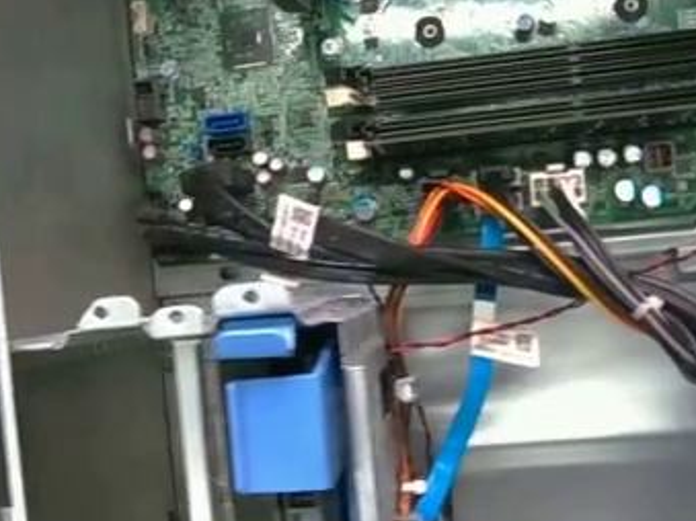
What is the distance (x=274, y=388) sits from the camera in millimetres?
182

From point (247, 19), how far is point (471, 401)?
174mm

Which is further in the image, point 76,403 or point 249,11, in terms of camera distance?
point 249,11

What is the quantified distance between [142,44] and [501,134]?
150 millimetres

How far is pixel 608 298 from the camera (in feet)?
0.843

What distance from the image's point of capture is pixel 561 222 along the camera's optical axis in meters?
0.272

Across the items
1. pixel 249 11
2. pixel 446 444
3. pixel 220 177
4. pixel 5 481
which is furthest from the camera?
pixel 249 11

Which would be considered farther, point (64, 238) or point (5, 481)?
point (64, 238)

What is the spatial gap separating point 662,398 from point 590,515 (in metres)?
0.055

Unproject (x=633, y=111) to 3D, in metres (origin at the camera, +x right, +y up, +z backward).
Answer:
(0.096, 0.050, -0.279)

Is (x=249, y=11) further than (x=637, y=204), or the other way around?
(x=249, y=11)

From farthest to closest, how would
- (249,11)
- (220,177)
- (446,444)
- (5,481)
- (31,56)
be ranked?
(249,11) > (220,177) > (446,444) > (31,56) > (5,481)

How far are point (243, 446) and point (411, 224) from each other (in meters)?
0.154

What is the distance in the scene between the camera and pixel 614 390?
12.83 inches

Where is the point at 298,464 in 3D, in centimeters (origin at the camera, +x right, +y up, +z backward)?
(-1.1, -4.6, -18.2)

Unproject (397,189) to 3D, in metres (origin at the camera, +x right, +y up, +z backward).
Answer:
(0.019, 0.027, -0.318)

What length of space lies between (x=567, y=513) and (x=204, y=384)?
198 mm

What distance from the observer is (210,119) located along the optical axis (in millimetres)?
323

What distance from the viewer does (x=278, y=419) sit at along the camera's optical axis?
182mm

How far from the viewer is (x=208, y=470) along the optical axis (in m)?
0.187

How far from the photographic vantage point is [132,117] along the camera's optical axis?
321mm

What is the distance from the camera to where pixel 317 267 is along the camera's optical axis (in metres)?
0.261

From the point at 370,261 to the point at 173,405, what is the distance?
132 mm
